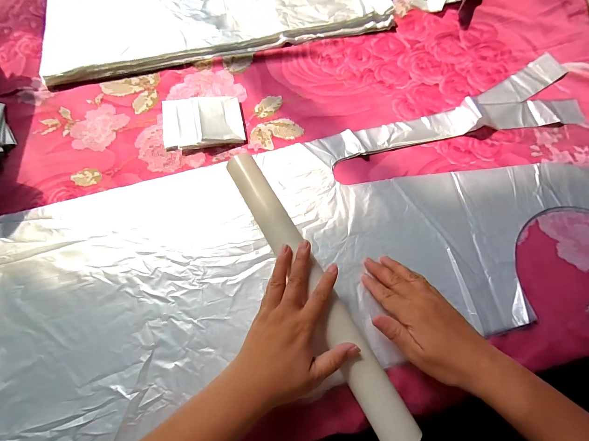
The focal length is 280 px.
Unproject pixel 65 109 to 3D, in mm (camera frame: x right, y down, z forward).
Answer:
(-359, -174, 435)

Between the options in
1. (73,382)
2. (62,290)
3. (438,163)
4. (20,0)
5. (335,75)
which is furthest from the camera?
(20,0)

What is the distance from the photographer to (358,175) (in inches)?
15.57

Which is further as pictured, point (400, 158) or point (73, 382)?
point (400, 158)

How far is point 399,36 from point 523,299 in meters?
0.455

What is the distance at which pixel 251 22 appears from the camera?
0.482 meters

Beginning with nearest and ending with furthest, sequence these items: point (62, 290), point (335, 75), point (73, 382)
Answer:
point (73, 382) → point (62, 290) → point (335, 75)

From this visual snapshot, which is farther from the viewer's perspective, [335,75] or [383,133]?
[335,75]

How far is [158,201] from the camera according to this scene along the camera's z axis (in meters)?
0.380

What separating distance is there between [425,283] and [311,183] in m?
0.189

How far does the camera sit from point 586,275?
34.2 cm

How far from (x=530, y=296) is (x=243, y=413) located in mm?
345

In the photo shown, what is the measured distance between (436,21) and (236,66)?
363 mm

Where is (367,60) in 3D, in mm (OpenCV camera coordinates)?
(124, -271, 472)

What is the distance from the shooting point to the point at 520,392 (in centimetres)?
23.5

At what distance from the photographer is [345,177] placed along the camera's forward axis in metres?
0.393

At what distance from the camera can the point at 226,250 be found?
1.174 feet

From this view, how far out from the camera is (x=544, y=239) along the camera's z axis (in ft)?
1.168

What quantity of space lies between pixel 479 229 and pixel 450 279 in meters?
0.083

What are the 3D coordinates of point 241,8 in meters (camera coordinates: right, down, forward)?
(-0.094, -0.376, 0.493)

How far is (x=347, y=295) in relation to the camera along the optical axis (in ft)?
1.103

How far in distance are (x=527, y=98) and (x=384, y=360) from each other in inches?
17.73
